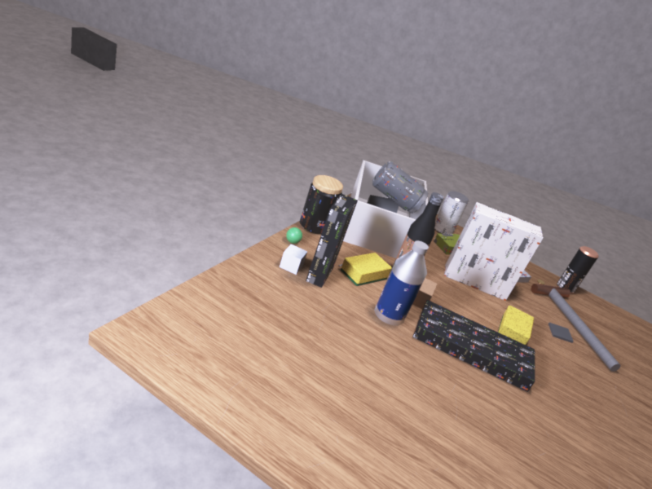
Looking through the camera, the hammer located at (577, 322) is about 130.3 cm away.
Of the bottle located at (403, 285) and the jar located at (319, 203), the camera is farther from the jar.
The z-distance from the camera to the sponge located at (516, 325) is 117.6 cm.
Looking through the camera, the point at (341, 219) is about 105.4 cm away.
